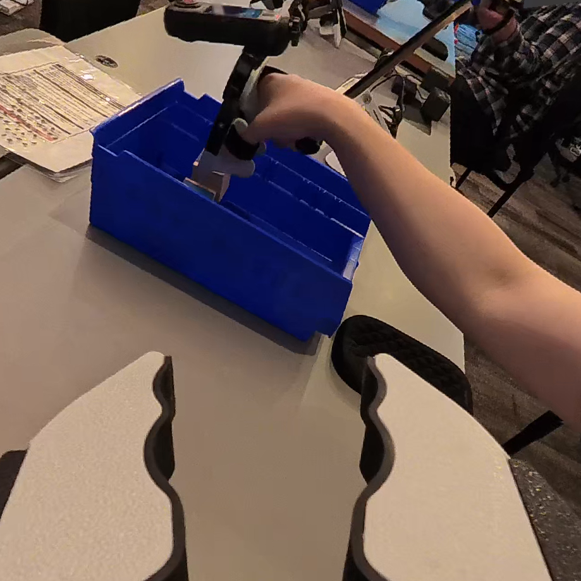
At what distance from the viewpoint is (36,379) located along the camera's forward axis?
1.269ft

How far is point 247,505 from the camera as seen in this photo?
15.08 inches

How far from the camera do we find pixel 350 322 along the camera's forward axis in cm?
60.5

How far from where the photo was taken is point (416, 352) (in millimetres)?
620

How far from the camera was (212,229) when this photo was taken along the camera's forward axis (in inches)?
20.27

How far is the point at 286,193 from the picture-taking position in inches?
27.28

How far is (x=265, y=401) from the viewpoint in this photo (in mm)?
477

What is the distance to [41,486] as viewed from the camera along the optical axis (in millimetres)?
78

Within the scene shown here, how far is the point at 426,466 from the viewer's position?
0.087m
